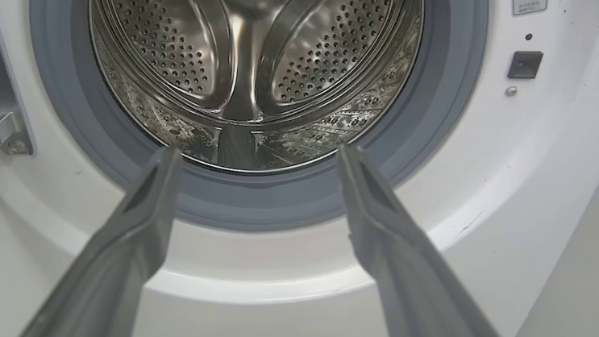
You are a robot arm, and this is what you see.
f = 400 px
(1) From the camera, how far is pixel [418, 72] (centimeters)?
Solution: Depth: 36 centimeters.
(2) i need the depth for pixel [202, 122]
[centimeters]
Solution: 73 centimeters, roughly.
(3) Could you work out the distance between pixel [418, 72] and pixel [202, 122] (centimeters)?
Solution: My estimate is 47 centimeters.
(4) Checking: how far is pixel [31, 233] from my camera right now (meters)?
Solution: 0.35 meters from the camera.
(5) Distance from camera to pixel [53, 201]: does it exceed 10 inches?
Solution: yes
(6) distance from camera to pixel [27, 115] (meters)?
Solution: Maybe 0.31 meters.
